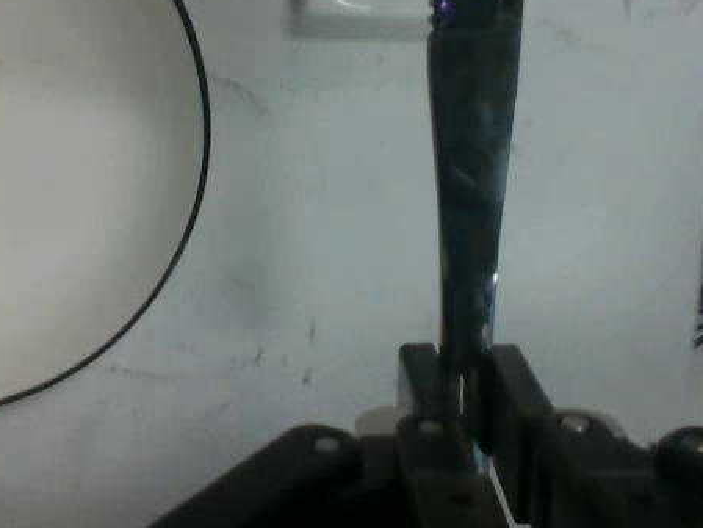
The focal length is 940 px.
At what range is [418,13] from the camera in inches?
11.81

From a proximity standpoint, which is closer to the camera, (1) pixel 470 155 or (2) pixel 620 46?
(1) pixel 470 155

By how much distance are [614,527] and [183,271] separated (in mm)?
231

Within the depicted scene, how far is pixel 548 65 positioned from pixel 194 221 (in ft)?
0.429

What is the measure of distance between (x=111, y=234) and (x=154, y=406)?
2.50 inches

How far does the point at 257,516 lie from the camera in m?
0.117

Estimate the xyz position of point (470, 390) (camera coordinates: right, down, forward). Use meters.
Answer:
(0.022, 0.024, 0.178)

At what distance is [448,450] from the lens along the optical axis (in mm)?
133

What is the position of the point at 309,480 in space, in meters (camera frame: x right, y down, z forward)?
(-0.006, 0.029, 0.126)

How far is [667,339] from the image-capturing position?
1.155 feet

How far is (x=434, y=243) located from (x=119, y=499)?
0.143 metres

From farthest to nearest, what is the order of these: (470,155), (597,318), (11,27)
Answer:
(597,318)
(11,27)
(470,155)

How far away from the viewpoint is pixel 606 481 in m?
0.120

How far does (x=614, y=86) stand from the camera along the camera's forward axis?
1.075 feet

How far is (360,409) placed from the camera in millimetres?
341

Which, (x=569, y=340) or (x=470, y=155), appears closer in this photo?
(x=470, y=155)

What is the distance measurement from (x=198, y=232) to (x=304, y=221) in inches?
1.43

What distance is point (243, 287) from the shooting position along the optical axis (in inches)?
12.80

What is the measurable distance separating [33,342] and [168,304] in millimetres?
45

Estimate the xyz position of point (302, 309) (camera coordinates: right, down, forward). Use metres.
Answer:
(-0.017, 0.016, 0.330)

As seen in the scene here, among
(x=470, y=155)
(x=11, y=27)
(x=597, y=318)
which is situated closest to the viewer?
(x=470, y=155)

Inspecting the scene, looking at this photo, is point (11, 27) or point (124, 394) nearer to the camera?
point (11, 27)

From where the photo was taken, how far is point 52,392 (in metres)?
0.324
